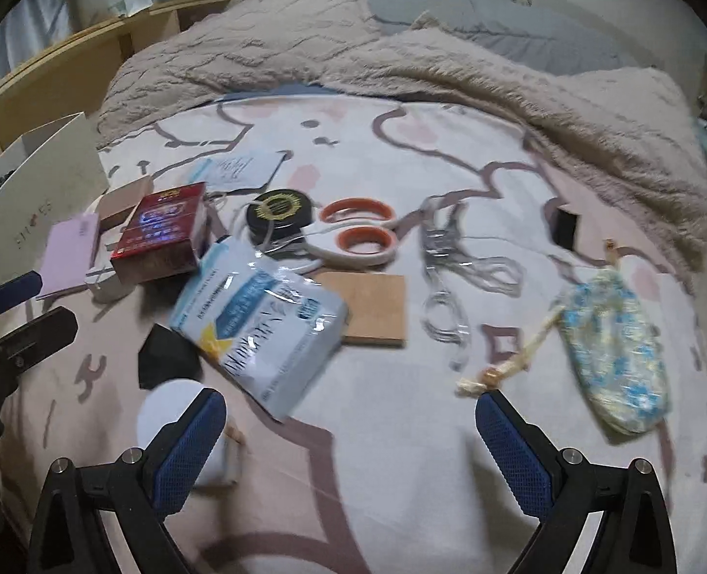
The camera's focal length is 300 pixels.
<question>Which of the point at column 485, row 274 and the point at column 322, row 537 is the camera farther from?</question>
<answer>The point at column 485, row 274</answer>
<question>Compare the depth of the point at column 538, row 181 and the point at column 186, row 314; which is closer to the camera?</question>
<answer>The point at column 186, row 314</answer>
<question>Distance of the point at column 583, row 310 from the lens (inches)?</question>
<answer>5.7 inches</answer>
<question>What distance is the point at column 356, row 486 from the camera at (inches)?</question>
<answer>4.3 inches</answer>
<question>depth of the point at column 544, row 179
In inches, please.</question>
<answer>10.2 inches</answer>
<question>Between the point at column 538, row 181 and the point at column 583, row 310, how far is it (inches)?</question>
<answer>6.8 inches</answer>
